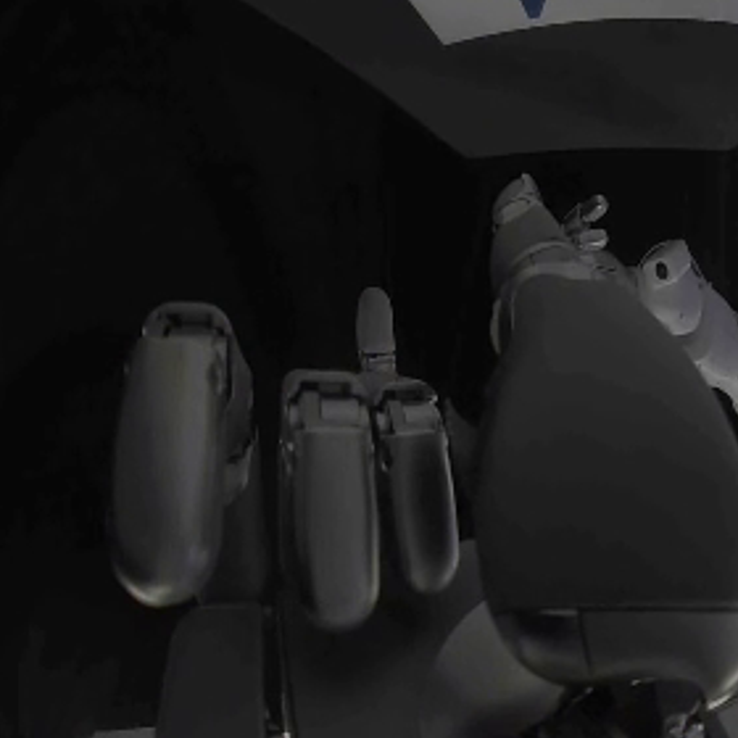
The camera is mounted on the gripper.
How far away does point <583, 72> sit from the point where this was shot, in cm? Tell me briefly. Along the camera's viewing axis, point <583, 72> is 32.4 cm out.
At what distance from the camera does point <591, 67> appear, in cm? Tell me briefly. Relative to the camera, point <591, 67> sits at a depth of 30.8 cm.
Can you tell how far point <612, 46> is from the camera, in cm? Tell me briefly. Point <612, 46> has a depth from the camera of 25.6 cm.
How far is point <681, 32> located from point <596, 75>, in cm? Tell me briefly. In the real scene, point <681, 32> and point <596, 75> are separated by 13.5 cm, point to point.
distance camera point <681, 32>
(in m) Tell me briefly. Point <681, 32> sits 0.190 m from the camera.
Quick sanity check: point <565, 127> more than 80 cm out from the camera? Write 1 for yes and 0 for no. 0
